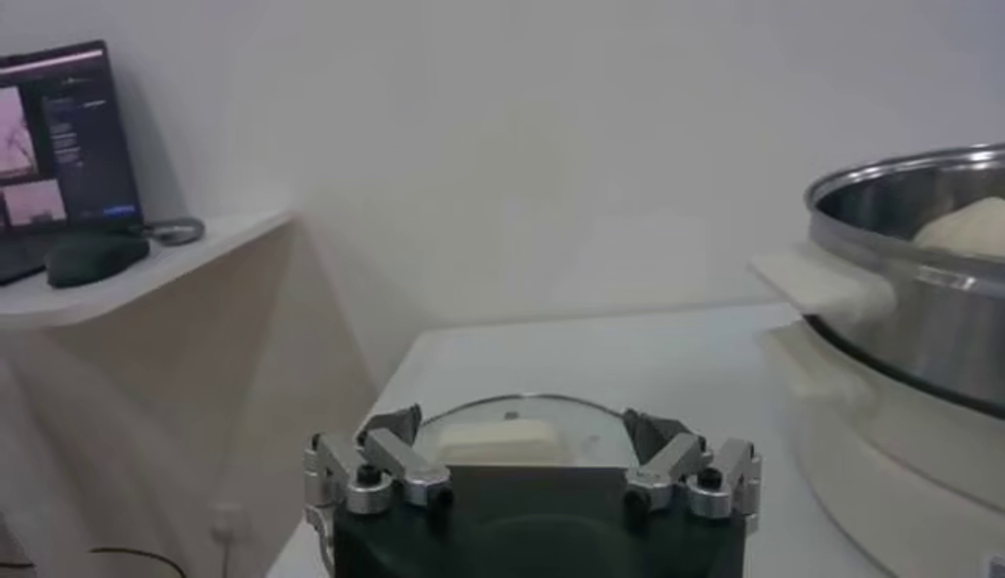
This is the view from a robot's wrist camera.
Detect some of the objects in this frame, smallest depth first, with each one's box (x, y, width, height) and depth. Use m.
white electric steamer pot: [752, 144, 253, 434]; 0.271 m
white wall shelf: [0, 210, 292, 120]; 0.474 m
black computer mouse: [46, 234, 103, 53]; 0.503 m
laptop: [0, 41, 143, 243]; 0.721 m

